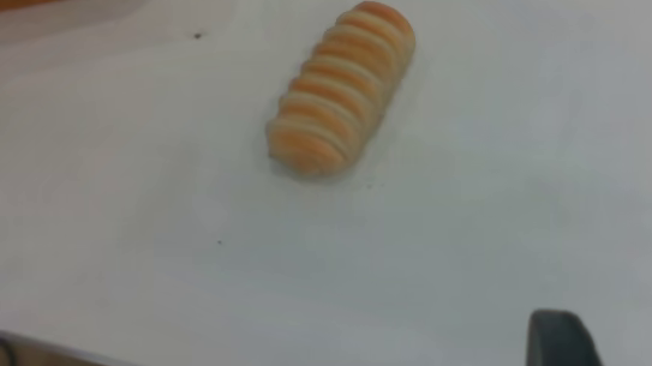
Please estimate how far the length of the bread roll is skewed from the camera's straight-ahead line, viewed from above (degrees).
26

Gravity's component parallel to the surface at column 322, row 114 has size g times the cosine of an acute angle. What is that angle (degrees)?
83

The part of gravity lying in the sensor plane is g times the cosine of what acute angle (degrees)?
59

